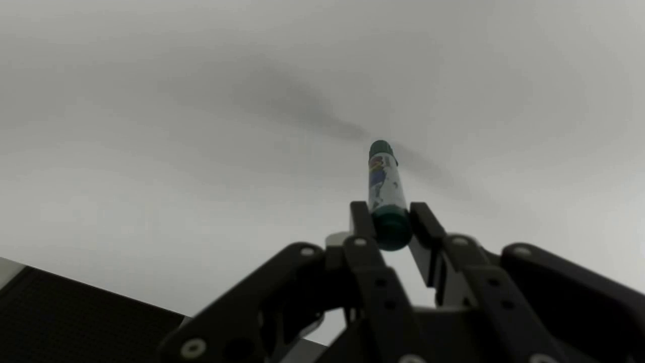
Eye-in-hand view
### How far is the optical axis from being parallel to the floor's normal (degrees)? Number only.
36

